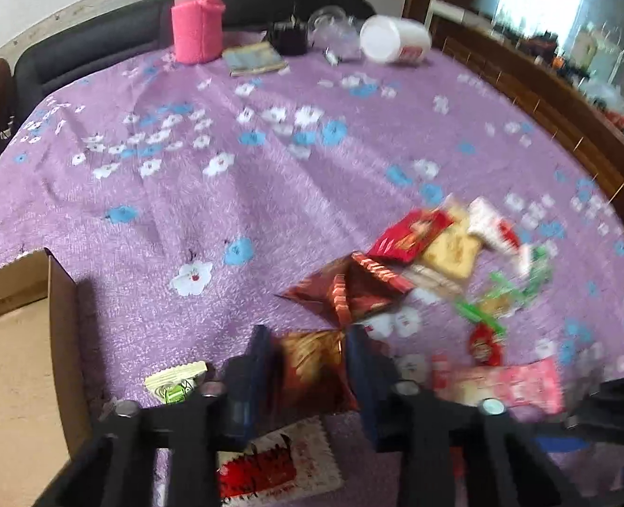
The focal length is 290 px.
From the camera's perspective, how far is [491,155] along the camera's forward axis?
0.921 ft

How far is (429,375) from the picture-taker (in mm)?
143

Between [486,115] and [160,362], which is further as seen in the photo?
[486,115]

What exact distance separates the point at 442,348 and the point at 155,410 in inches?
5.96

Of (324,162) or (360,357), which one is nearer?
(360,357)

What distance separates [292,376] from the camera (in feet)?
0.343

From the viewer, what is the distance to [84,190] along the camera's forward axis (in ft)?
0.620

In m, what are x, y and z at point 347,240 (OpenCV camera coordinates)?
(0.023, -0.008, 0.188)

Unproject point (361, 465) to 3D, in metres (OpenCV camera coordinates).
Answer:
(0.025, 0.105, 0.114)

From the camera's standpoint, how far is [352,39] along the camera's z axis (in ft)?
1.289

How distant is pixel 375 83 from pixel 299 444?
40.9cm

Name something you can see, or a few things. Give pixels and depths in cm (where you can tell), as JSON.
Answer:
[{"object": "purple flowered counter", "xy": [227, 186], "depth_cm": 20.2}, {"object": "open cardboard box", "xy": [62, 318]}, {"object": "dark red foil snack", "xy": [312, 365], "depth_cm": 10.7}]

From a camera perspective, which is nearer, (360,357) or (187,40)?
(360,357)

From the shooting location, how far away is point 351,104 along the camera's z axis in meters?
0.298

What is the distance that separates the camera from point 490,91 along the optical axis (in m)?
0.408

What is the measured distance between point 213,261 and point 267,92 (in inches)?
8.27

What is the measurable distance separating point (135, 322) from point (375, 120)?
0.287 m

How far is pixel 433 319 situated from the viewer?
0.163m
